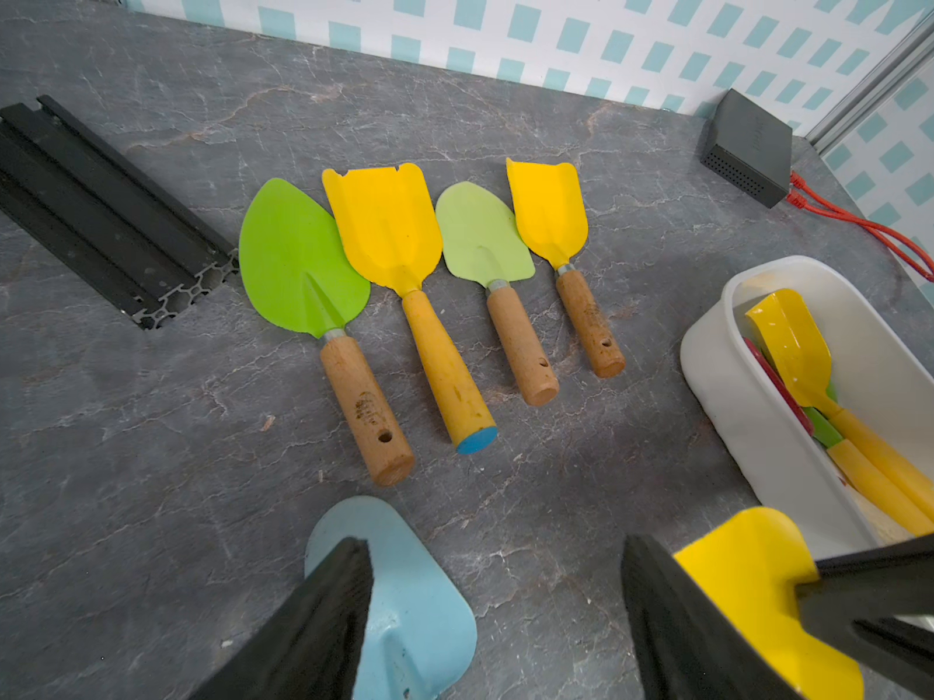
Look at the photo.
What is the two-direction offset between the gripper axis and the yellow shovel at (378, 198)?
A) 8.1 centimetres to the left and 4.5 centimetres up
B) 8.1 centimetres to the right and 4.5 centimetres down
C) 8.1 centimetres to the left and 4.5 centimetres down
D) 8.1 centimetres to the right and 4.5 centimetres up
A)
To aim at the pale blue metal shovel at (421, 630), where should the TCP go, across and up or down?
A) 3.3 centimetres to the right and 10.9 centimetres up
B) 3.3 centimetres to the right and 10.9 centimetres down
C) 3.3 centimetres to the left and 10.9 centimetres up
D) 3.3 centimetres to the left and 10.9 centimetres down
D)
The yellow shovel at (378, 198): still ahead of the fingertips after they advance 10 centimetres in the direction they face?
A) No
B) Yes
B)
